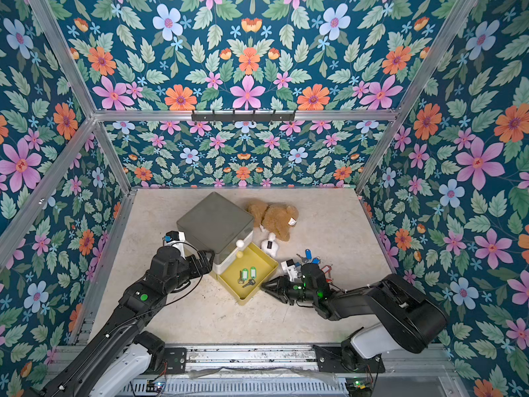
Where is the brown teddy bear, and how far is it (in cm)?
(276, 219), 97.0 cm
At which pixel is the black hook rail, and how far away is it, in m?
(214, 117), 0.940 m
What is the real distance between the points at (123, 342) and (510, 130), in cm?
101.5
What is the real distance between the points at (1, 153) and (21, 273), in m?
0.321
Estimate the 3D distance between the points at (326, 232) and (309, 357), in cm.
51.3
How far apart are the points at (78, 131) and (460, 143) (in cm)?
124.7
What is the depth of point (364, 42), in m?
0.775
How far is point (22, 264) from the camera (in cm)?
66.7
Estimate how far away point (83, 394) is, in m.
0.425
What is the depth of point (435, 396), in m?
0.711
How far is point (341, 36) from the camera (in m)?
0.762
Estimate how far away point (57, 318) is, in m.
0.786
